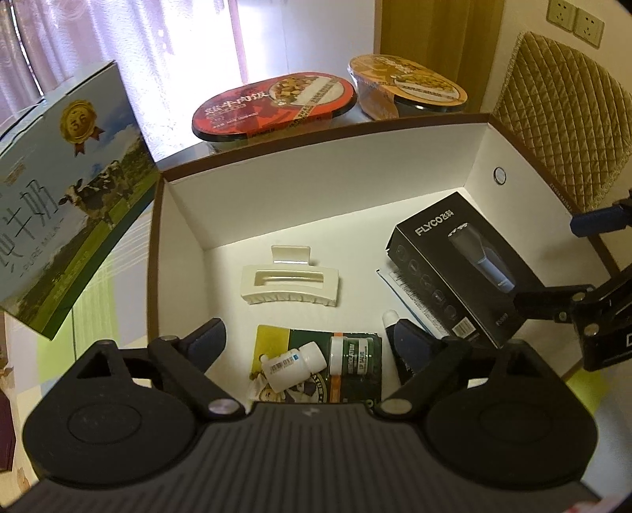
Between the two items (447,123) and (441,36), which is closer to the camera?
(447,123)

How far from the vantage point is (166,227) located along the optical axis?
209 millimetres

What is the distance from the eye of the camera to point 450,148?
28.1cm

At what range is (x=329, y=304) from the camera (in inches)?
10.30

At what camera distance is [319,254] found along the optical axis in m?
0.30

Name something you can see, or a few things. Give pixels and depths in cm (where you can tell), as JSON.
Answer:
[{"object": "green jar", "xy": [351, 355], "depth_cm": 21.2}, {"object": "white pill bottle", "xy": [294, 364], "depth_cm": 21.2}, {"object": "white cap", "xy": [390, 320]}, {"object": "black FLYCO shaver box", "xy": [454, 272], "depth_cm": 19.9}, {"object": "printed card", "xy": [276, 339], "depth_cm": 24.5}, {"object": "milk carton", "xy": [63, 205], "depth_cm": 22.5}]

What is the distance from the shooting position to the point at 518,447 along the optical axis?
38mm

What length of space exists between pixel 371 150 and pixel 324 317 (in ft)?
0.52

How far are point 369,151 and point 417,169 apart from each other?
0.227 ft

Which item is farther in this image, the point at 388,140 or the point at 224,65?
the point at 224,65

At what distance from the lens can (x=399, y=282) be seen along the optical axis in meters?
0.28

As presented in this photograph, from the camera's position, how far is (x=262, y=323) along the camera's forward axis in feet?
0.85

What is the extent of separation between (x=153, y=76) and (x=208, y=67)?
0.769ft

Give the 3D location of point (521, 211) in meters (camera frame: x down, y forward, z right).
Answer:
(-0.042, 0.253, 0.224)

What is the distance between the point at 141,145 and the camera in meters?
0.30

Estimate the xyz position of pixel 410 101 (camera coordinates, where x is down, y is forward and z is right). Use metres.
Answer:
(-0.189, 0.322, 0.124)

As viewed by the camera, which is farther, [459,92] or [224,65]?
[224,65]

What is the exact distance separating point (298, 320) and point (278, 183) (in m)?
0.13
